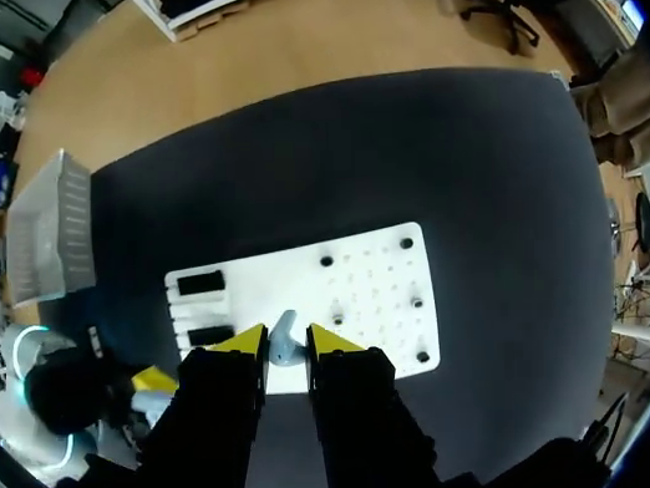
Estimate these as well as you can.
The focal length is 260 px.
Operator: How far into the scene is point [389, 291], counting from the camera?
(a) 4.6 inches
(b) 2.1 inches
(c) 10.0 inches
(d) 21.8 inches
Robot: (c) 10.0 inches
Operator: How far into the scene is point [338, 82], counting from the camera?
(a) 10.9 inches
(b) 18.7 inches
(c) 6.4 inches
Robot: (a) 10.9 inches
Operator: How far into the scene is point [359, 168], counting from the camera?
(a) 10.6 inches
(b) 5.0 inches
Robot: (a) 10.6 inches
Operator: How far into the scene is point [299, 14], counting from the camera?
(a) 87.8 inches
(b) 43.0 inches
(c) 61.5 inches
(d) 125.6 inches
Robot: (b) 43.0 inches
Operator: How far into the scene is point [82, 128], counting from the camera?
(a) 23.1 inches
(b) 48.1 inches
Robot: (b) 48.1 inches
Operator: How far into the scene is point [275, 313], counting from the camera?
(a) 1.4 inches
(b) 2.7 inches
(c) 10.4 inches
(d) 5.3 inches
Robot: (c) 10.4 inches
